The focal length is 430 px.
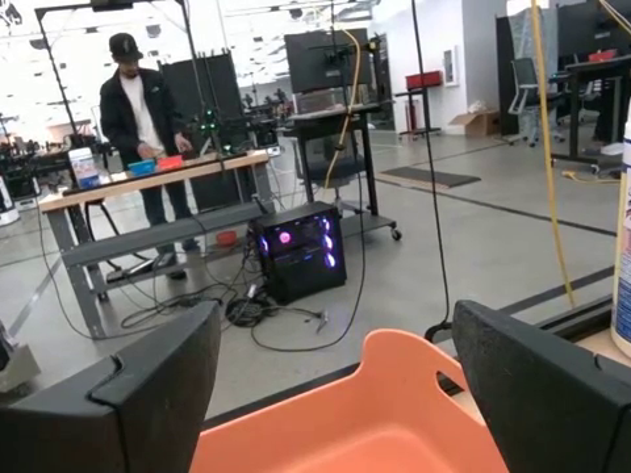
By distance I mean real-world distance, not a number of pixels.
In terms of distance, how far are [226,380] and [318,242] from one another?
2.779 ft

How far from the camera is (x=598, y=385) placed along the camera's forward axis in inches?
2.55

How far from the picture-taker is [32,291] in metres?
2.756

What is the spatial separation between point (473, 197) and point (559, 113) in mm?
1734

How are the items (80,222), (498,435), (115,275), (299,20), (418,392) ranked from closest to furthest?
(498,435), (418,392), (80,222), (115,275), (299,20)

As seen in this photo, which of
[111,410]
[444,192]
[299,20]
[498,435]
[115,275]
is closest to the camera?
[111,410]

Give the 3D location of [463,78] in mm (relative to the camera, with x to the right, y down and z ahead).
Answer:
(1684, -1810, 4948)

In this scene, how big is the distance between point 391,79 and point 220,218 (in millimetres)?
3552

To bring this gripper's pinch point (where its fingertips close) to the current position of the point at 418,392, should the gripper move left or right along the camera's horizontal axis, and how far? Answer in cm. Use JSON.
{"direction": "right", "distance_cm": 6.5}

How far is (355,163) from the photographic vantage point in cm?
261.1

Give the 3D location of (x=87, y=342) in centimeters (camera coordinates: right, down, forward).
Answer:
(-113.2, 52.5, 204.2)

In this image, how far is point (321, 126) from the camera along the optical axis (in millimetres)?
2469

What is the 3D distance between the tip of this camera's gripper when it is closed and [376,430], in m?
0.241

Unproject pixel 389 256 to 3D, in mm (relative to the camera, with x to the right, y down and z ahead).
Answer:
(430, 120, 2516)

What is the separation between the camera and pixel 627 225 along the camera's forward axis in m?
0.307

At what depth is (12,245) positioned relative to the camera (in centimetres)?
371.5

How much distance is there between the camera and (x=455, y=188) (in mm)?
3466

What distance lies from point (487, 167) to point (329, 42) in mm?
2148

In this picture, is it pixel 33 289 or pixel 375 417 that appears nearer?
pixel 375 417

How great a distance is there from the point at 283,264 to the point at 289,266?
1.40 inches

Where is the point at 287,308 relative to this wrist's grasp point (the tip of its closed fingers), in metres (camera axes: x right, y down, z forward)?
(-0.150, 0.340, 2.026)

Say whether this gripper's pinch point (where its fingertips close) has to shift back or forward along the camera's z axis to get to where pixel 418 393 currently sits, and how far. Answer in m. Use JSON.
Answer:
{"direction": "forward", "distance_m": 0.183}

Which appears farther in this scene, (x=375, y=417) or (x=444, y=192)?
(x=444, y=192)

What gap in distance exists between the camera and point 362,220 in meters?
2.714

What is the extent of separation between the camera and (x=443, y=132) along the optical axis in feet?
18.177

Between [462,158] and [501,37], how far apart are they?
152.3cm

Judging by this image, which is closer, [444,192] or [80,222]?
[80,222]
